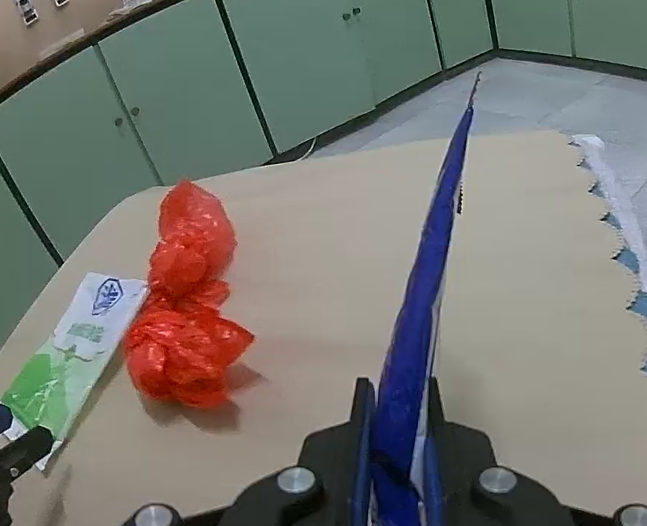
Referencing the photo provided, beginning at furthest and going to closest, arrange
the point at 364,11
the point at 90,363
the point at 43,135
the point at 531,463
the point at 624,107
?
1. the point at 364,11
2. the point at 624,107
3. the point at 43,135
4. the point at 90,363
5. the point at 531,463

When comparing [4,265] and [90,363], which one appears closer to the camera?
[90,363]

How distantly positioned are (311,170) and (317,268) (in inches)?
6.02

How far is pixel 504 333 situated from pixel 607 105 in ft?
5.454

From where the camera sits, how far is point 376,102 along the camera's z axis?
6.078 feet

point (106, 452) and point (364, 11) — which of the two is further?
point (364, 11)

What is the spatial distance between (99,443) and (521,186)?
1.106ft

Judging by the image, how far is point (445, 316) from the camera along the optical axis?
0.239m

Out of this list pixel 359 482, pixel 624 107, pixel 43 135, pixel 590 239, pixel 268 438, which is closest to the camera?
pixel 359 482

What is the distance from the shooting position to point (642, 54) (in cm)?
144.6

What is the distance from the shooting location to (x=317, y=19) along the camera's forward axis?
5.100ft

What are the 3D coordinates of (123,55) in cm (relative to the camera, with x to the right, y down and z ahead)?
(-65.6, -65.3, 126.1)

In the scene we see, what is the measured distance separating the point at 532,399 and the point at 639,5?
1975mm

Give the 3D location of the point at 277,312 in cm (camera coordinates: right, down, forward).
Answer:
(-3.0, 3.1, 29.2)

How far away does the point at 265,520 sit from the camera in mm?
67

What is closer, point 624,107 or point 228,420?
point 228,420

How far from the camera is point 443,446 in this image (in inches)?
3.40

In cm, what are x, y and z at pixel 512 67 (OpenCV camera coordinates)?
(88.4, -97.0, 195.7)

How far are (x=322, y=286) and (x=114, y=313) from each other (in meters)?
0.165

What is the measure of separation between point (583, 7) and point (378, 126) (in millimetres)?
1088

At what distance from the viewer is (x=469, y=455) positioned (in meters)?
0.083

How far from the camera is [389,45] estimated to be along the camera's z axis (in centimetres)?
177.1

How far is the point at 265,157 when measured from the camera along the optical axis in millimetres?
1688
